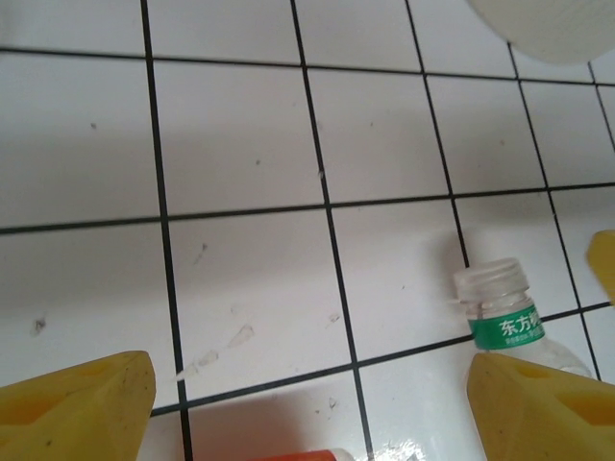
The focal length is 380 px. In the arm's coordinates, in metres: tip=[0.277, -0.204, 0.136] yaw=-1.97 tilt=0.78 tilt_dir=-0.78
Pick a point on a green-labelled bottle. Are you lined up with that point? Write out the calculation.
Green-labelled bottle: pixel (501, 307)
Spot straight below the gripper: (230, 347)
Offset right in the picture ≈ 0.150 m
Offset up in the picture ≈ 0.022 m
Picture right, in the arm's axes = (cos(yaw), sin(yaw)) = (cos(-1.97), sin(-1.97)) = (-0.389, -0.921)
Picture up, in the arm's axes = (-sin(yaw), cos(yaw)) = (0.921, -0.389)
Move = offset right × picture right + offset up × picture up = 0.150 × (-0.389, -0.921) + 0.022 × (0.921, -0.389) = (-0.038, -0.147) m
Target = tip + move = (0.277, -0.204) + (-0.038, -0.147) = (0.239, -0.351) m
Distance to move = √((-0.038)² + (-0.147)²) = 0.152 m
Lined up (within 0.02 m)? 0.152 ≥ 0.02, so no
